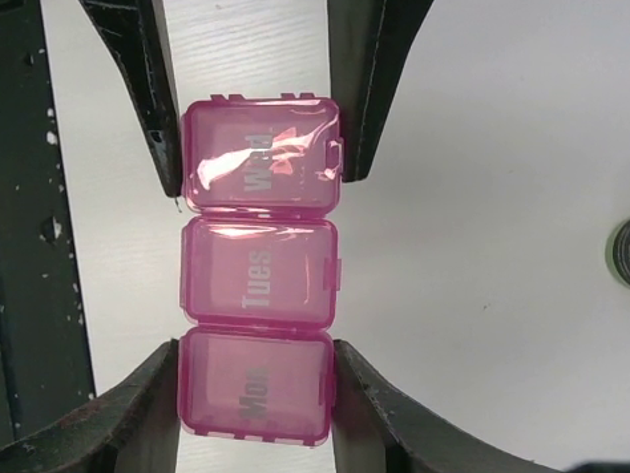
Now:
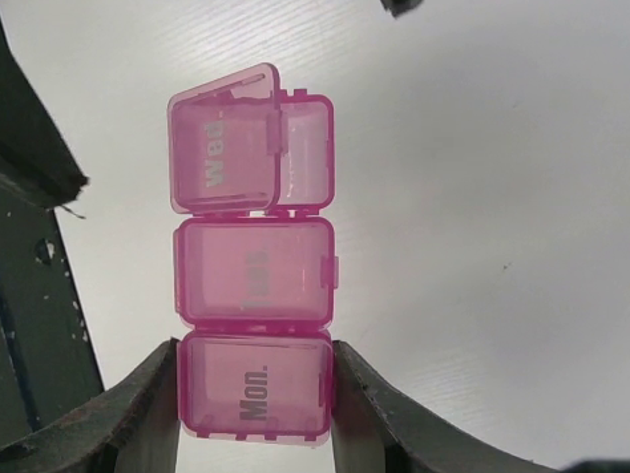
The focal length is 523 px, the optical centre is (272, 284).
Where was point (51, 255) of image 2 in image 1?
[56, 235]
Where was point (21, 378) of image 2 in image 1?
[5, 353]
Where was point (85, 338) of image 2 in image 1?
[81, 321]
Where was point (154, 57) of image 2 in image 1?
[194, 65]
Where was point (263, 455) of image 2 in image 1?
[245, 452]
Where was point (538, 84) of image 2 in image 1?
[532, 157]
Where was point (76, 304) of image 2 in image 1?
[76, 287]
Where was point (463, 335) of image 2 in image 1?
[442, 362]
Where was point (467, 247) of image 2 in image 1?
[456, 286]
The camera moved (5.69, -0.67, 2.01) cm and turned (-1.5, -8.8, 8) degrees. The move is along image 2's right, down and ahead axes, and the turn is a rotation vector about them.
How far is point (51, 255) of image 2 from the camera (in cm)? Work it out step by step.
Match in image 1: (56, 235)
Lens distortion: small
Corrected for the turn = (56, 235) rotated by (1.5, 8.8, -8) degrees = (139, 248)
Parallax in x = 139 - 51 = 88 px
Pixels from centre = 139 - 272 = -133 px
Depth = (focal length * move right - pixels from centre * move ahead) / parallax = (523 * 5.69 - (-133) * 2.01) / 88 = (2975.87 - (-267.33)) / 88 = 3243.2 / 88 = 36.9 cm
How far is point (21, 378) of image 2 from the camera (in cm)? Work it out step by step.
Match in image 1: (5, 353)
Lens distortion: small
Corrected for the turn = (5, 353) rotated by (1.5, 8.8, -8) degrees = (110, 364)
Parallax in x = 110 - 21 = 89 px
Pixels from centre = 110 - 272 = -162 px
Depth = (focal length * move right - pixels from centre * move ahead) / parallax = (523 * 5.69 - (-162) * 2.01) / 89 = (2975.87 - (-325.62)) / 89 = 3301.49 / 89 = 37.1 cm
